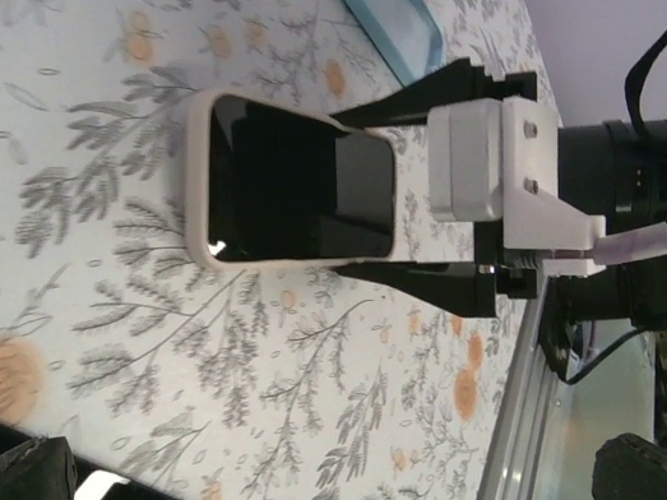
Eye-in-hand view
Is distance camera to the spot at pixel <313, 120> smaller than 120 mm? True or false? Answer: false
Is it the spot at pixel <441, 185> or the spot at pixel <549, 359> that's closer to the camera? Answer: the spot at pixel <441, 185>
Pick the nearer of the spot at pixel <626, 480> and the spot at pixel <147, 134>. Answer: the spot at pixel <626, 480>
How far is the spot at pixel <626, 480> from the spot at pixel <147, 134>? Answer: approximately 197 mm
How distant is the spot at pixel <549, 359> from the spot at pixel <73, 103>? Answer: approximately 524 mm
In this picture, how far from the camera is the spot at pixel <73, 103>? Answer: approximately 195 mm
